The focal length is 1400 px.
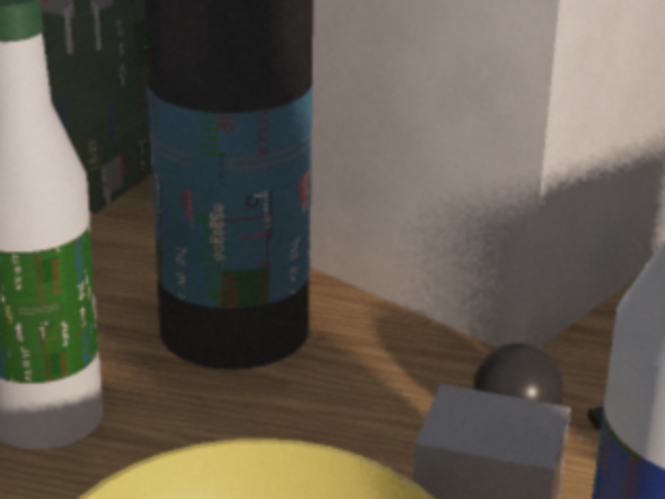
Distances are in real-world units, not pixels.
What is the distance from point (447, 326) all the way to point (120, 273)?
209 mm

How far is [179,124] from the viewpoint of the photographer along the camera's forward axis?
0.718 m

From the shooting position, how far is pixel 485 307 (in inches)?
31.57

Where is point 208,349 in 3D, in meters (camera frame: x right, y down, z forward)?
(-0.069, 0.055, 0.776)

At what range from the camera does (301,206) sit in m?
0.758

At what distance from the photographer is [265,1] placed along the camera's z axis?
26.94 inches

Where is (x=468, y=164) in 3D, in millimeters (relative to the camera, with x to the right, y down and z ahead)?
(75, -47, 772)

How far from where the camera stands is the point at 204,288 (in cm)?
75.8

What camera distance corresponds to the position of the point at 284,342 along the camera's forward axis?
786 millimetres

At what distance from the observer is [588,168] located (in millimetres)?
782

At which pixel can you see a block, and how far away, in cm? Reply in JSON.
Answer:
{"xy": [496, 479], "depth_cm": 60.2}

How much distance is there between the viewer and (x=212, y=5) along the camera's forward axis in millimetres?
680
